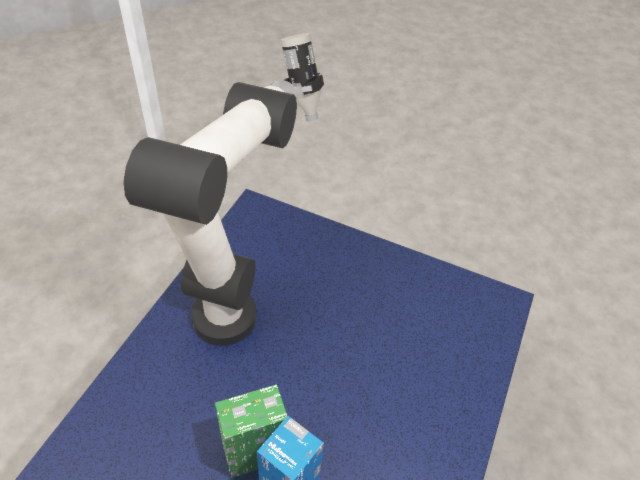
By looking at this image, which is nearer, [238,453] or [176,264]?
[238,453]

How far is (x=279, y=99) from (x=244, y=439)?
57.6 centimetres

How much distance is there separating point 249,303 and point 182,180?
490 mm

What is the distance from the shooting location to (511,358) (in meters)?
1.215

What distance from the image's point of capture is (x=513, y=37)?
3198mm

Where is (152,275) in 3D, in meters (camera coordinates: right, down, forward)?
(-0.573, 0.121, 2.057)

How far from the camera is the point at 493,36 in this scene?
125.81 inches

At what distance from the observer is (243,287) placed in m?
1.117

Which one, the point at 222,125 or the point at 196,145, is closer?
the point at 196,145

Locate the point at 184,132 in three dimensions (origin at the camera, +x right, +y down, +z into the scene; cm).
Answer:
(-57.7, -45.8, 256.1)

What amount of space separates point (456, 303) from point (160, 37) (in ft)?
7.756

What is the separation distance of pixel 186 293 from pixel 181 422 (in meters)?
0.234

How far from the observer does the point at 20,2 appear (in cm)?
288.9

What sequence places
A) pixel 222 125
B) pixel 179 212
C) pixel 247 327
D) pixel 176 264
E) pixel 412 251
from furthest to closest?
1. pixel 176 264
2. pixel 412 251
3. pixel 247 327
4. pixel 222 125
5. pixel 179 212

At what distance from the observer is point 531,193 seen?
241.2 cm

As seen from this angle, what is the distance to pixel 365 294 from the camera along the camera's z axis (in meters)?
1.303

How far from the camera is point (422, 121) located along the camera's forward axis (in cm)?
268.7

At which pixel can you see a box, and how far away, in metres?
(248, 426), 0.921 metres
